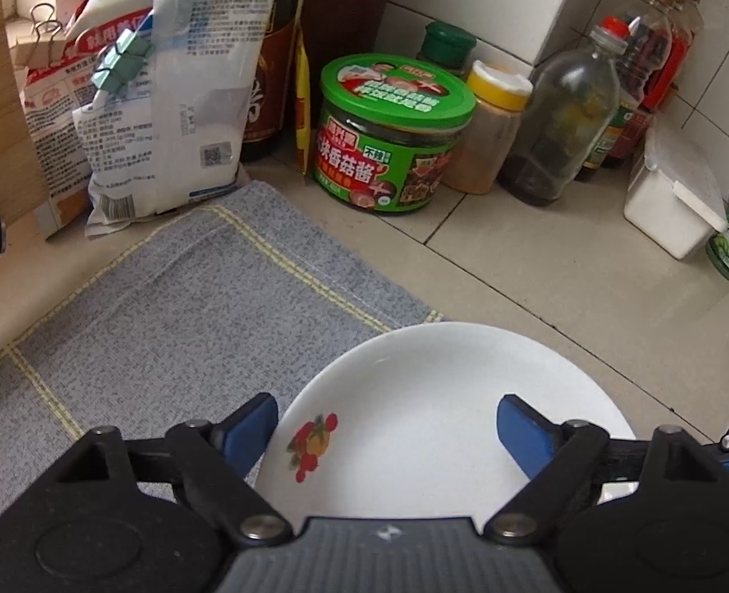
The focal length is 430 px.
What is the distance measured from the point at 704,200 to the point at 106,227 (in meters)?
0.503

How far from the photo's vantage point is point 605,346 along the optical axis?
10.48 inches

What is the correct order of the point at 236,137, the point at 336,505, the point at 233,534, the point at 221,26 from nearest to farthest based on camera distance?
the point at 233,534 < the point at 336,505 < the point at 221,26 < the point at 236,137

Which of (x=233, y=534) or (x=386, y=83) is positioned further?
(x=386, y=83)

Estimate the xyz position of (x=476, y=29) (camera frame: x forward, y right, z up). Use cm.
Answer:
(30.2, 9.1, 22.6)

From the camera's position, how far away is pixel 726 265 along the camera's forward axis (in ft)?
1.241

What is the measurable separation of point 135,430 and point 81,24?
23.1cm

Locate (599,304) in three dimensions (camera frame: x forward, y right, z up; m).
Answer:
(0.291, 0.178, -0.006)

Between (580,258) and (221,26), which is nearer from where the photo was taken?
(221,26)

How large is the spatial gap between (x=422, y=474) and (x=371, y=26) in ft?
1.104

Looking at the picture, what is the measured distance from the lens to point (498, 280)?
0.922ft

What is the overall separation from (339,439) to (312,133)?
8.51 inches

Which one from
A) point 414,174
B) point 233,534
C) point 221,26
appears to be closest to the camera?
point 233,534

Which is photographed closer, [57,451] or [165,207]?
[57,451]

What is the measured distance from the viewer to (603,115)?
0.897 feet

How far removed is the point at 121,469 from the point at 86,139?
0.189m

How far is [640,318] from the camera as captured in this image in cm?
29.5

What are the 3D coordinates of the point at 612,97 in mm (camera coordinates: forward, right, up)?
(264, 189, 155)

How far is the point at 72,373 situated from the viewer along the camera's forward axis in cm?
17.4

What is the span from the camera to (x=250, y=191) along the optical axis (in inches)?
9.98

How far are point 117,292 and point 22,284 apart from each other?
0.232ft

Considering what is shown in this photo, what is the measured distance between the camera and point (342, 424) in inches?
6.25

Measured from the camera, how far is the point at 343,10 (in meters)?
0.276
